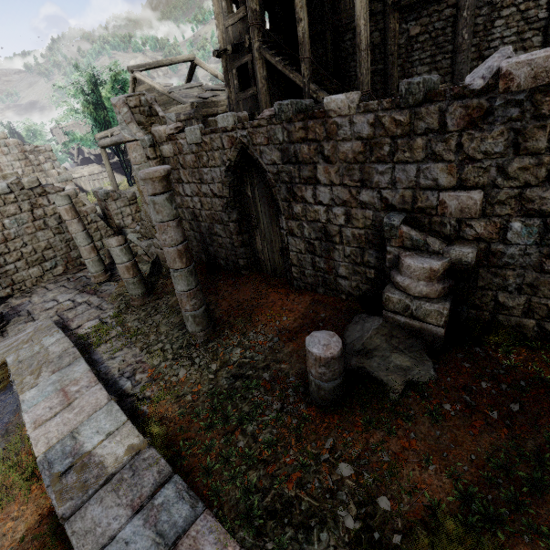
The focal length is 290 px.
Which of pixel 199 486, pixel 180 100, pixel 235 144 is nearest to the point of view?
pixel 199 486

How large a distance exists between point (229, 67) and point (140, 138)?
7329mm

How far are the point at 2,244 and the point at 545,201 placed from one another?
52.2ft

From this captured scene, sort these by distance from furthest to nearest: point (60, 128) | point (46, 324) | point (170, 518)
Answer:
point (60, 128) > point (46, 324) > point (170, 518)

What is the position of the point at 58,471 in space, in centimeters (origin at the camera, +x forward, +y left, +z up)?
(437, 320, -290)

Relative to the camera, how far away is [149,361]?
21.4 feet

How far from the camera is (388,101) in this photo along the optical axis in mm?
4604

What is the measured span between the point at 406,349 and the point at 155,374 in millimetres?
5007

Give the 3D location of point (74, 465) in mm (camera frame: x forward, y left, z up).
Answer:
(4405, 2994, -2838)

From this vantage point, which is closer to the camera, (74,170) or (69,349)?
(69,349)

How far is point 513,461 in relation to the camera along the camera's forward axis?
346 centimetres

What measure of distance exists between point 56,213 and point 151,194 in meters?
9.86

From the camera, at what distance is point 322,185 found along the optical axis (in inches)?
236

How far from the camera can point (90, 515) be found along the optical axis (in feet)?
12.5

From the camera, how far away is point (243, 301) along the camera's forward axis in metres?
7.86

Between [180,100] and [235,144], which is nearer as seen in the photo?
[235,144]

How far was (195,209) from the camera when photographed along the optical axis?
9365 mm

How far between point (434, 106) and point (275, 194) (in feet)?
11.8

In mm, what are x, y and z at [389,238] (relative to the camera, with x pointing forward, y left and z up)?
(5203, -2052, 659)

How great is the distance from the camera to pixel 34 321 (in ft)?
31.0

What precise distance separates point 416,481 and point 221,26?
55.4 ft

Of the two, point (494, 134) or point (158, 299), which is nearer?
point (494, 134)

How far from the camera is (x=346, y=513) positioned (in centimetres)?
340
